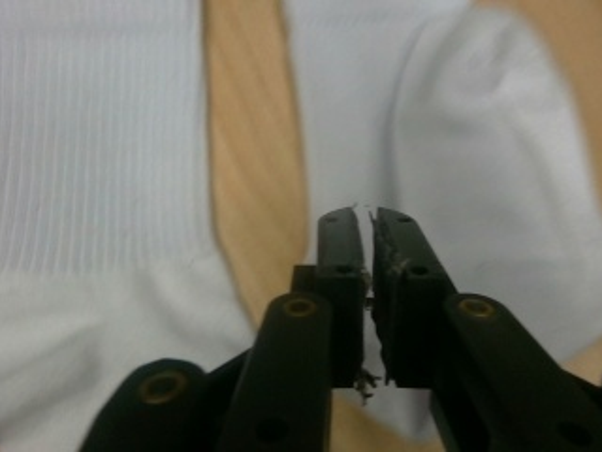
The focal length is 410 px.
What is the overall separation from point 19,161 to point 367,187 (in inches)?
4.50

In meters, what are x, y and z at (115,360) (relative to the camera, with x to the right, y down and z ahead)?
(-0.057, 0.041, 0.128)

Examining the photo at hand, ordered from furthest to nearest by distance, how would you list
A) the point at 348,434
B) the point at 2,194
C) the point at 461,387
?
the point at 2,194 > the point at 348,434 > the point at 461,387

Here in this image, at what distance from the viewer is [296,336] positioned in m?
0.07

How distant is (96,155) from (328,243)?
0.09 m

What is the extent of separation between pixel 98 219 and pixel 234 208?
0.04m

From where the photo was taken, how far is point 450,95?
0.488ft

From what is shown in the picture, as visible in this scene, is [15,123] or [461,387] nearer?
[461,387]

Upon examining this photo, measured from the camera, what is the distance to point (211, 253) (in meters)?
0.14

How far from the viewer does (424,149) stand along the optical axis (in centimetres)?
14.5

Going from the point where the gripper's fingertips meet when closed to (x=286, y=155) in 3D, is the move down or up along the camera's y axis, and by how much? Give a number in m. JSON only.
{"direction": "up", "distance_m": 0.031}

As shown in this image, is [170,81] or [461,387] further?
[170,81]

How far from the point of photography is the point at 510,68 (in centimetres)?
15.2

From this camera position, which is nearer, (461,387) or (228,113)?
(461,387)

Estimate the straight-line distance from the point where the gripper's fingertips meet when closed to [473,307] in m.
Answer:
0.04

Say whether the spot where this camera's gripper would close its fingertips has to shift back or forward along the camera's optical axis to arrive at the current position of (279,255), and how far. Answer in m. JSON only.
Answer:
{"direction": "forward", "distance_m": 0.026}

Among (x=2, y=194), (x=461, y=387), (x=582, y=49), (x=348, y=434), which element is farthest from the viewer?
(x=582, y=49)

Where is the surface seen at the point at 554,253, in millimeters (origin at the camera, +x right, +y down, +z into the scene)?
(92, 10, 143)

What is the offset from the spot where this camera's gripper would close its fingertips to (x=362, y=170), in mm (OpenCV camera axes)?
(7, -26, 32)

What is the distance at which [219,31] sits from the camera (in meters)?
0.15

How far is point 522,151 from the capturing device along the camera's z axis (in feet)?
0.48

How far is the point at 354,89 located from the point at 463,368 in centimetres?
11.2

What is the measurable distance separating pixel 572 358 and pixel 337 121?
4.65 inches

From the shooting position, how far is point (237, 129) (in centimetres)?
14.3

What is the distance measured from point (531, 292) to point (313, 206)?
0.274 feet

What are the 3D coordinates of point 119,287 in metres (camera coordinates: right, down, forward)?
(-0.057, 0.019, 0.131)

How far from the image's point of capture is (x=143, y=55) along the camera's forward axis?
14.2 centimetres
